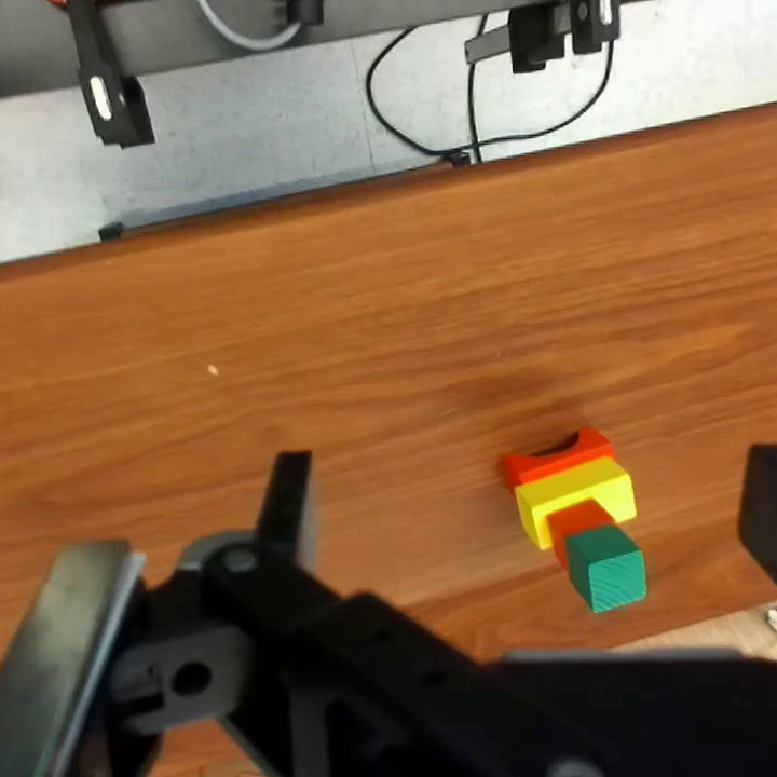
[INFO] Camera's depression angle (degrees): 68
